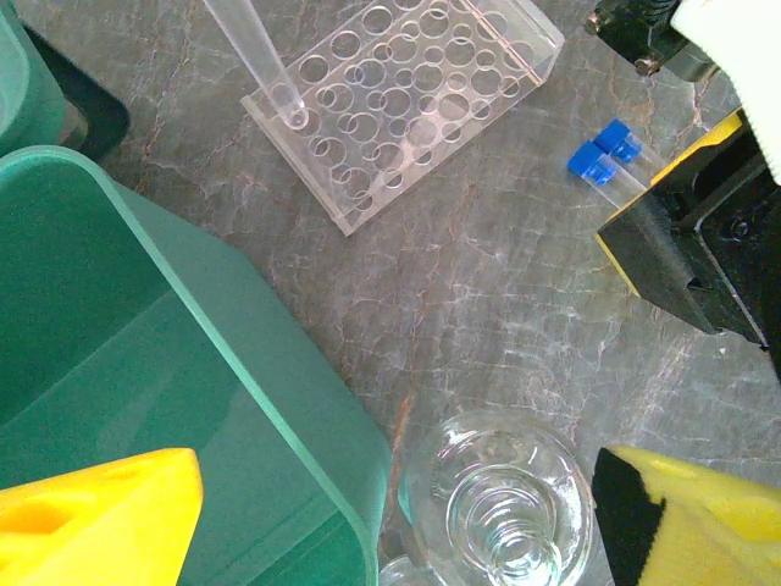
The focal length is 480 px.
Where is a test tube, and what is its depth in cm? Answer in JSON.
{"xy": [272, 72], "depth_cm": 20.6}
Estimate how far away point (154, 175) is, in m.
0.261
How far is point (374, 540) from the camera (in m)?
0.115
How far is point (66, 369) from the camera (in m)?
0.248
